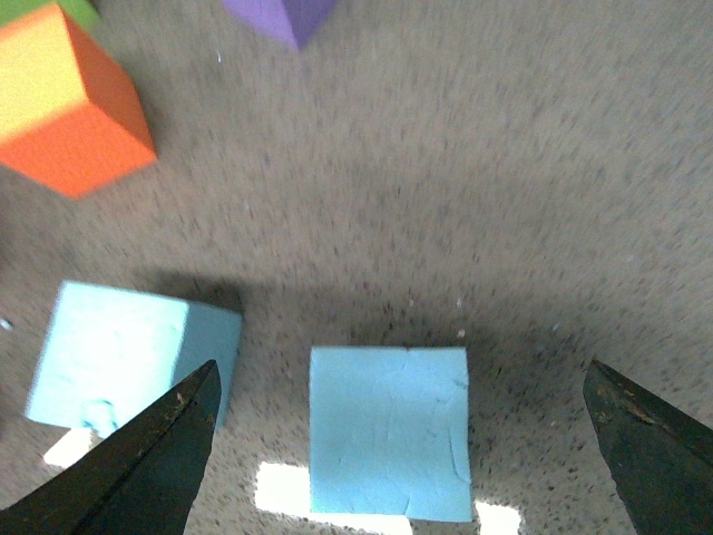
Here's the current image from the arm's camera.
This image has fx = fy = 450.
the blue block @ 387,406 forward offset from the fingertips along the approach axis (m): 0.03
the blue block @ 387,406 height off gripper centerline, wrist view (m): 0.05 down
